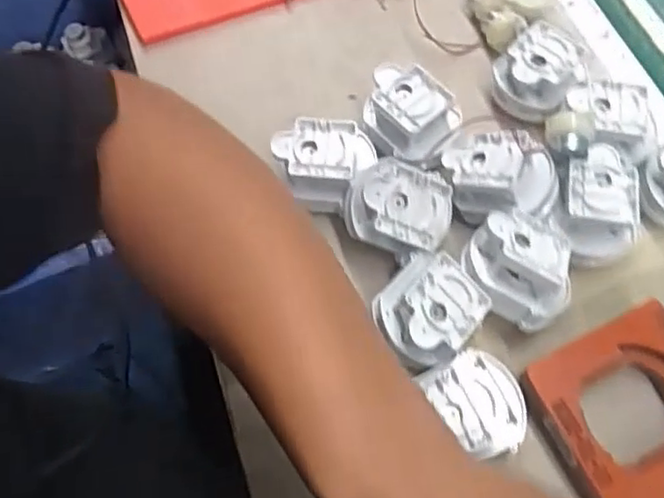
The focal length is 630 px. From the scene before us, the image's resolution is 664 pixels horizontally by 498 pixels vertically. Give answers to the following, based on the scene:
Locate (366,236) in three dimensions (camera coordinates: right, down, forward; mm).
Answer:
(23, -9, 408)

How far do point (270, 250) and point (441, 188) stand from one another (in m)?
0.159

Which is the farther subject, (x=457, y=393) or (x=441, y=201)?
(x=441, y=201)

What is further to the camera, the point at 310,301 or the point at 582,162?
the point at 582,162

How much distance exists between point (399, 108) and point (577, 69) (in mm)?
141

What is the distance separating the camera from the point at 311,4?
0.523m

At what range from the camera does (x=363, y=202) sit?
1.331 feet

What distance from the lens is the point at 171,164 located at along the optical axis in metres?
0.287

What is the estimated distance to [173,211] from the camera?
279 mm

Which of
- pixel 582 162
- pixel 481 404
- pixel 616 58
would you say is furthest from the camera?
pixel 616 58

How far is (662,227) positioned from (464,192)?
14.2 cm

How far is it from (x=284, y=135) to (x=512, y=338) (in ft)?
0.671

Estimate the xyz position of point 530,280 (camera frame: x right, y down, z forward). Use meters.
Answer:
(0.120, 0.018, 0.376)

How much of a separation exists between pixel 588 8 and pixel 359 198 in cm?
28.8

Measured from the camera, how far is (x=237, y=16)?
0.521 m

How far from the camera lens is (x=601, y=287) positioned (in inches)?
16.45

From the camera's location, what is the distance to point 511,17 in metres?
0.476

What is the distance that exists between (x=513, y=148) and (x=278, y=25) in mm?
235

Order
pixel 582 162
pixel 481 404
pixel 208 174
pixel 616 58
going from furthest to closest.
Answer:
pixel 616 58 > pixel 582 162 > pixel 481 404 > pixel 208 174

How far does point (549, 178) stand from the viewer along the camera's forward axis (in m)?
0.411

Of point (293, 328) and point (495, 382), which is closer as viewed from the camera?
point (293, 328)

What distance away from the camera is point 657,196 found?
41.4 cm

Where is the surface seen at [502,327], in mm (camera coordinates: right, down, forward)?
(113, 51, 415)
